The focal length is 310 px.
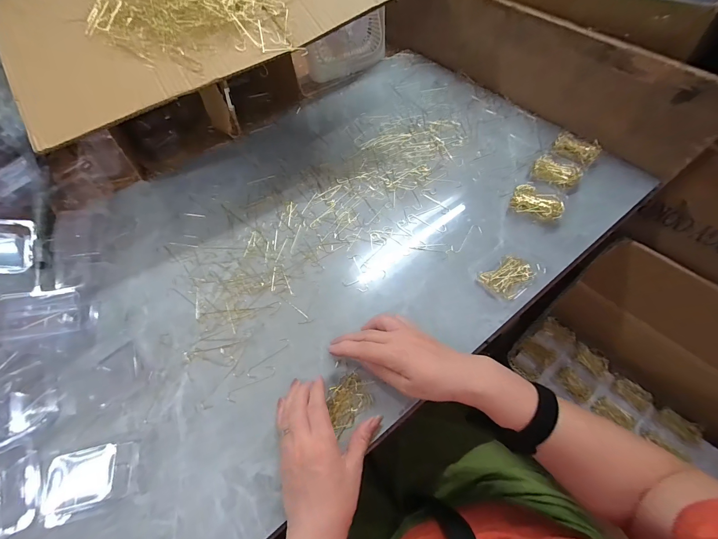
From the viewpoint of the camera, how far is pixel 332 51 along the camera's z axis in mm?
737

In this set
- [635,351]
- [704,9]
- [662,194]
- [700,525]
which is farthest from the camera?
[635,351]

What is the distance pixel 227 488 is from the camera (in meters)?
0.333

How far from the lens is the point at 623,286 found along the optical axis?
60.6 cm

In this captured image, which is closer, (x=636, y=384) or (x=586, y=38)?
(x=586, y=38)

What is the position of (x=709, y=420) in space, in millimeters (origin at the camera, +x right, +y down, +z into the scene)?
(700, 301, 627)

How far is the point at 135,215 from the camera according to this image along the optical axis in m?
0.538

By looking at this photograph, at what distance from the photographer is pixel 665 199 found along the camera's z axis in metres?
0.565

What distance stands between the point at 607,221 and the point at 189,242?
0.651 m

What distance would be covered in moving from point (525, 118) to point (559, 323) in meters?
0.481

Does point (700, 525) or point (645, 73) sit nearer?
point (700, 525)

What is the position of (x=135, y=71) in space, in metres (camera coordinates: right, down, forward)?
(-0.293, -0.259, 0.412)

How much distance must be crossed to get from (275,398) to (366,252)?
232mm

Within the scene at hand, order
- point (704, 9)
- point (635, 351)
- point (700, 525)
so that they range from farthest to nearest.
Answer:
1. point (635, 351)
2. point (704, 9)
3. point (700, 525)

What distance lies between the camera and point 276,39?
0.436m

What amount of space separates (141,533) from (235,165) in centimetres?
54.8

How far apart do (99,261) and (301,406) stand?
1.343ft

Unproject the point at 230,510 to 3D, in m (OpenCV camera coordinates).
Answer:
(-0.132, 0.248, 0.323)

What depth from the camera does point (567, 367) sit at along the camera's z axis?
709 millimetres

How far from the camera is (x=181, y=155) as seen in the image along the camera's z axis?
0.621 m

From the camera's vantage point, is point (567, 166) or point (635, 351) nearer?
point (567, 166)

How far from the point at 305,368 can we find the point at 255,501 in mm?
141

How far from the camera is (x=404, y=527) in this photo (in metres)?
0.411
